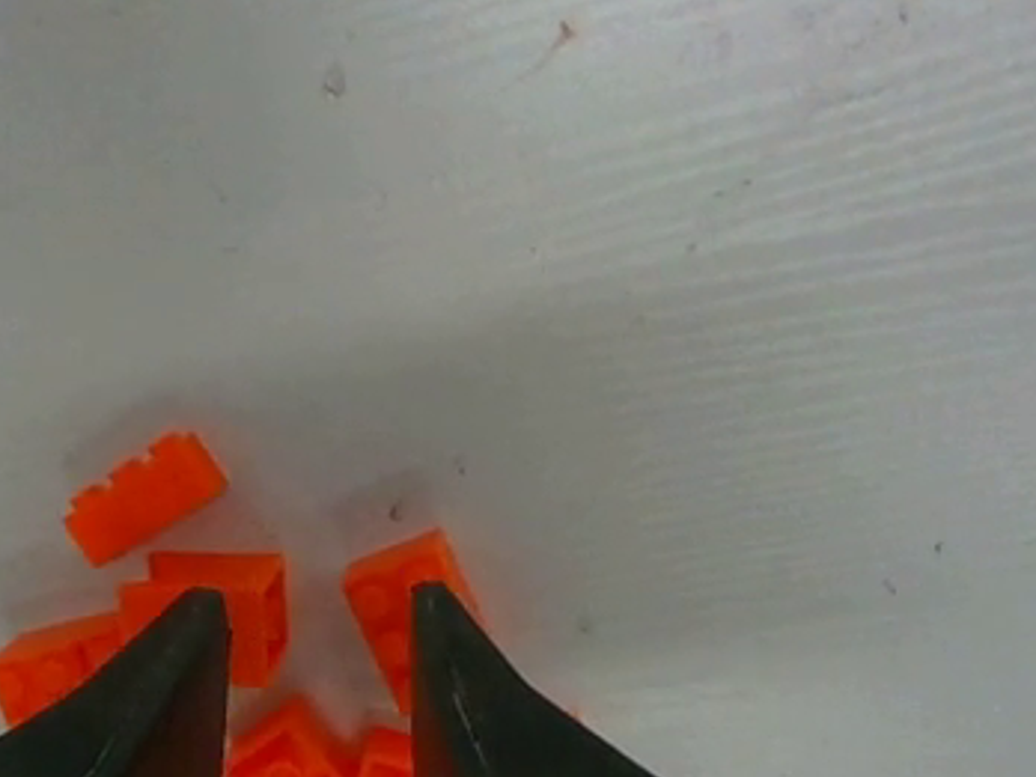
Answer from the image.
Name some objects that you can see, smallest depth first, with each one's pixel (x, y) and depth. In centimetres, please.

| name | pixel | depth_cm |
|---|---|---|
| orange toy brick | [147, 495] | 17.9 |
| orange toy brick | [376, 587] | 18.0 |

